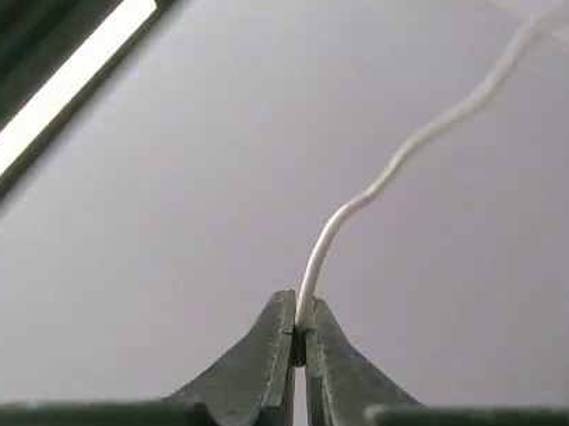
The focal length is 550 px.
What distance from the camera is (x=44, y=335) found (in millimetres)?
646

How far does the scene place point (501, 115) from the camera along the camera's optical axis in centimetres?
69.9

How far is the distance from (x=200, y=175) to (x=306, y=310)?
58.3cm

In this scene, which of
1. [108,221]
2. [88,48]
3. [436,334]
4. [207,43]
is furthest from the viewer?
[88,48]

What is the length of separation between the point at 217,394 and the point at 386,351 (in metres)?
0.578

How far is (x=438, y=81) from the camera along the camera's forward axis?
71.6cm

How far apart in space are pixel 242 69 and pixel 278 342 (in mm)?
669

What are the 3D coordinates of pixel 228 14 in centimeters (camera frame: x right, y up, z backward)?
(-7.5, 26.8, -75.9)

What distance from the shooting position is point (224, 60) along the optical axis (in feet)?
2.425

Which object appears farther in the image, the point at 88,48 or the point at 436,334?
the point at 88,48

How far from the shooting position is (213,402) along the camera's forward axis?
76mm

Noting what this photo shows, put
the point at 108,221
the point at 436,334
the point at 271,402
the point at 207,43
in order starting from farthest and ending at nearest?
the point at 207,43, the point at 108,221, the point at 436,334, the point at 271,402

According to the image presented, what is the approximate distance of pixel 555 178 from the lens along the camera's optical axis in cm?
67.2

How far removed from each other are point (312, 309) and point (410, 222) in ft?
1.836

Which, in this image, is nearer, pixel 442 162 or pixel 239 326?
pixel 239 326

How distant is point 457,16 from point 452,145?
18.9 centimetres

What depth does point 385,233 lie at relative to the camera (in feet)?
2.177

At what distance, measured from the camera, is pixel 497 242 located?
0.654 meters

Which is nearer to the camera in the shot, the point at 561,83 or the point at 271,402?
the point at 271,402

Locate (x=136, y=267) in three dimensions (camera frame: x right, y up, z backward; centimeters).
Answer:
(-17.8, -6.6, -66.5)

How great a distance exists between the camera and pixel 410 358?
24.49 inches

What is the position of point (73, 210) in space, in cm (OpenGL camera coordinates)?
(-26.1, 0.3, -68.9)

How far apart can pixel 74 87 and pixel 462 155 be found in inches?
79.65
